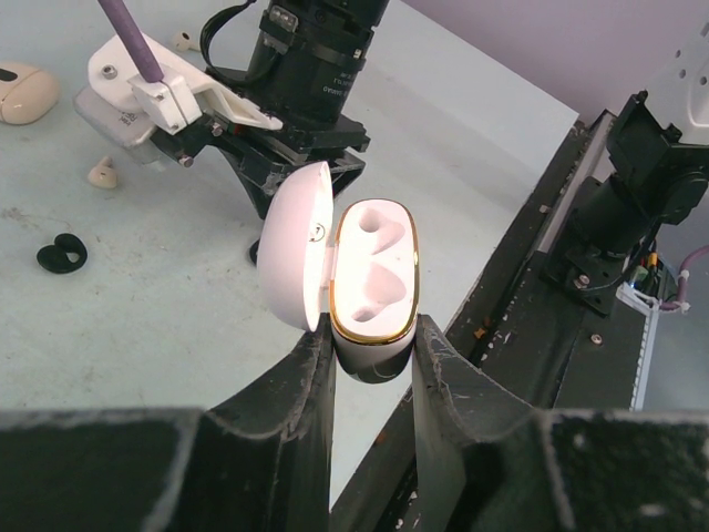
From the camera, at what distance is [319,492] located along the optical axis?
0.307 ft

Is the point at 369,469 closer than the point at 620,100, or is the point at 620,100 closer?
the point at 369,469

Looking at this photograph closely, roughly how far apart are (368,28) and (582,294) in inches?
11.49

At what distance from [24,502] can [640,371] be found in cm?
44.1

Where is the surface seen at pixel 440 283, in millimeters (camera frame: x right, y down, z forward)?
(70, 14, 382)

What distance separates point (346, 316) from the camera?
4.60 inches

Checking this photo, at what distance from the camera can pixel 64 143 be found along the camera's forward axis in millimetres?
360

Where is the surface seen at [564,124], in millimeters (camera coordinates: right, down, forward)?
(283, -190, 621)

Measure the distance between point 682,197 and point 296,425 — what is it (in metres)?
0.405

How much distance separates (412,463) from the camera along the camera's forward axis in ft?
0.950

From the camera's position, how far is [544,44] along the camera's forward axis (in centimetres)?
67.2

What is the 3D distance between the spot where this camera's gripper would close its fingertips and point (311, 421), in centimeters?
7.1

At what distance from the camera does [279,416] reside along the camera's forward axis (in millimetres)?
75

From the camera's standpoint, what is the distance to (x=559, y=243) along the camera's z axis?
0.441 m

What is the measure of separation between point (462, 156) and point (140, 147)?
0.368 meters

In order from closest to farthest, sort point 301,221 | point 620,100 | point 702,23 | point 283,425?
point 283,425 → point 301,221 → point 702,23 → point 620,100

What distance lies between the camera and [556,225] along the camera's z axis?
0.471 metres

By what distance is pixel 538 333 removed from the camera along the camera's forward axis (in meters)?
0.376

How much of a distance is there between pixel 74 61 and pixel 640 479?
499 millimetres

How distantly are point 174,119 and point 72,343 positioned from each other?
0.161 meters

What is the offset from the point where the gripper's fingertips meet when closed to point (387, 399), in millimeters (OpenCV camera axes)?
(14, 69, 159)

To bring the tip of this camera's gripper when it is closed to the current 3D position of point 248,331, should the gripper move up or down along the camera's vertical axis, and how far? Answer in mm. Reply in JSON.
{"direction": "down", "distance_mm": 24}

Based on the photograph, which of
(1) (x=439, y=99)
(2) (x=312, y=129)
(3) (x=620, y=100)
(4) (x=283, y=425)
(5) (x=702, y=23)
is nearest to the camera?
(4) (x=283, y=425)

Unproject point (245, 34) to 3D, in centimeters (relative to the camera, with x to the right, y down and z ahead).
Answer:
(-11.7, -24.8, 51.9)

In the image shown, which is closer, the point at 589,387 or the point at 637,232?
the point at 589,387

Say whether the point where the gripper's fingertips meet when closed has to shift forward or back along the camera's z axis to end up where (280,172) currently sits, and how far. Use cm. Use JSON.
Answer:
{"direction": "forward", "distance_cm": 9.9}
